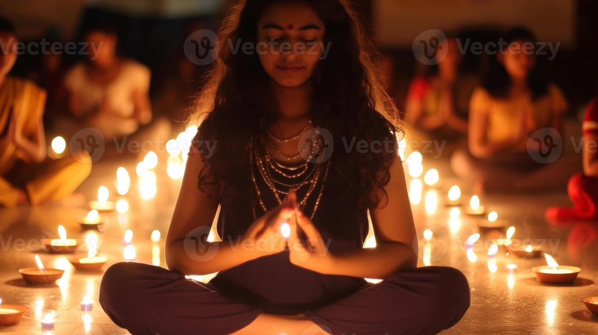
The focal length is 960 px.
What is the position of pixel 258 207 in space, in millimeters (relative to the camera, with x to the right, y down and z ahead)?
(-113, 113, 2680)

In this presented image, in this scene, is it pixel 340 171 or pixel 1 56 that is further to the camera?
pixel 1 56

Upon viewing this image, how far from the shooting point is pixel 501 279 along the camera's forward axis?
11.8ft

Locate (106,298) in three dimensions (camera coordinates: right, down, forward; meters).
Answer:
(-0.52, 0.35, 2.58)

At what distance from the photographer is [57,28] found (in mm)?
11672

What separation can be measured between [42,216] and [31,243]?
2.77 ft

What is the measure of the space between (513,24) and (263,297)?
10025 mm

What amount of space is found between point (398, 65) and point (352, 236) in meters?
9.36

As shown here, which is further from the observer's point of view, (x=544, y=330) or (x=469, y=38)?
(x=469, y=38)

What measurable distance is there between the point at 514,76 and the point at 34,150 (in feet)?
10.5

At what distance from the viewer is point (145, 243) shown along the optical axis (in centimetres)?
440

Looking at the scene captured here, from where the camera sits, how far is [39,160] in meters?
5.74

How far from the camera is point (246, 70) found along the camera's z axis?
9.09 ft

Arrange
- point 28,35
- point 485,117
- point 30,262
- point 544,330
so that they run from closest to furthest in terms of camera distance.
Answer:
point 544,330 < point 30,262 < point 485,117 < point 28,35

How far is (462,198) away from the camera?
19.6 ft

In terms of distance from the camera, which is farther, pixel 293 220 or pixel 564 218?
pixel 564 218

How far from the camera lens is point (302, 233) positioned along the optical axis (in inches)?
96.3

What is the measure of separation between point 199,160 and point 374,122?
506mm

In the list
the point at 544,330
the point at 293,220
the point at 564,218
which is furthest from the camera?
the point at 564,218

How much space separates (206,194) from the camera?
2.70m

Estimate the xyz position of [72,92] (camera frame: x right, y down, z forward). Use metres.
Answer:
(-1.88, -0.62, 7.91)

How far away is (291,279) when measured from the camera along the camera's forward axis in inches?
104

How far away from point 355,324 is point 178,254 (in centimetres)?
51
